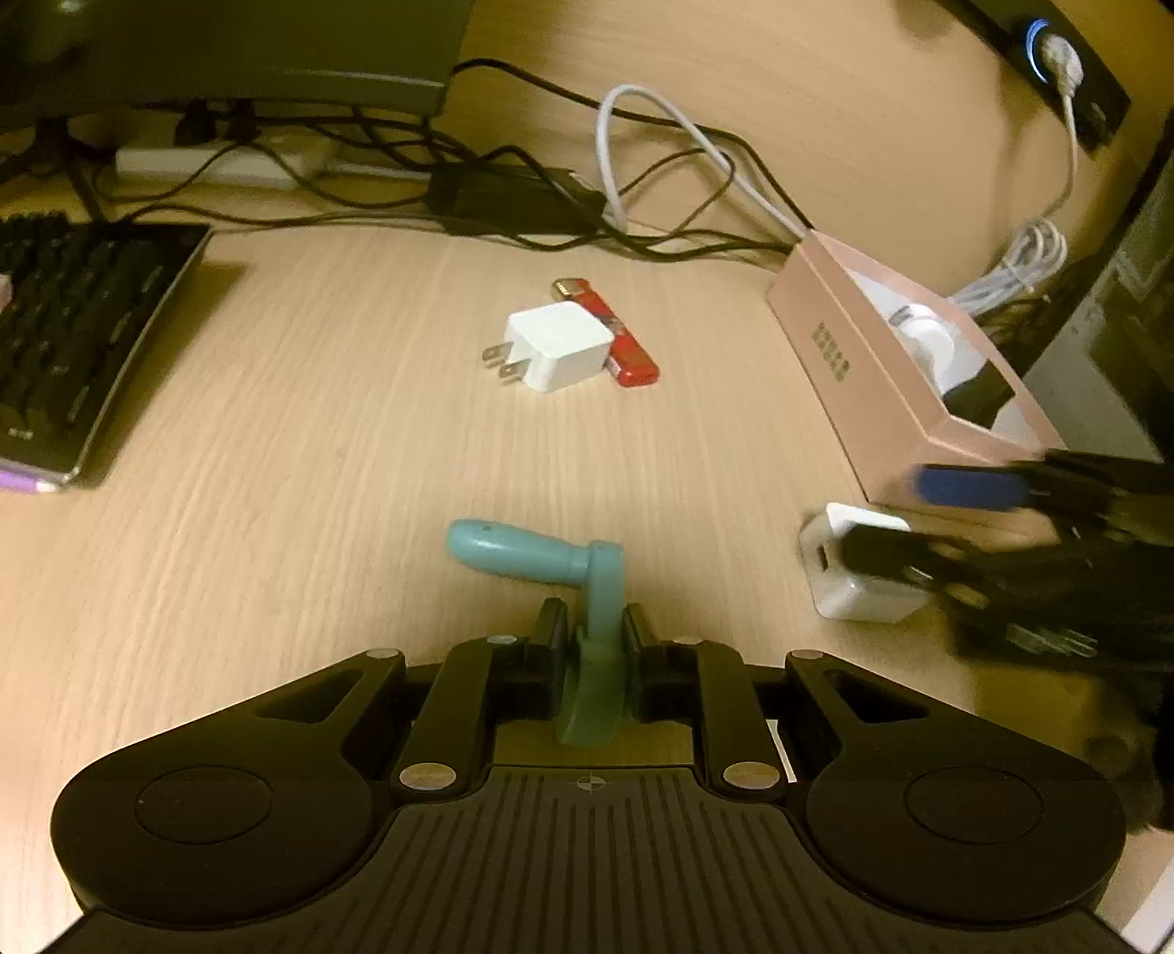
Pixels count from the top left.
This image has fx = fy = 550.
<question>The white plug charger doesn't move. Which way, right or left, does the open pink box at 830,346 need to travel in the image to reach it?</question>
<answer>left</answer>
<question>Imagine someone sliding the red lighter over to the open pink box at 830,346. Right or left, in the image?</question>
<answer>right</answer>
<question>If someone slid the teal crank handle over to the open pink box at 830,346, would it travel up or down in the frame?</question>
<answer>up</answer>
<question>Moving the open pink box at 830,346 horizontally to reach the teal crank handle: right or left?</question>
<answer>left</answer>
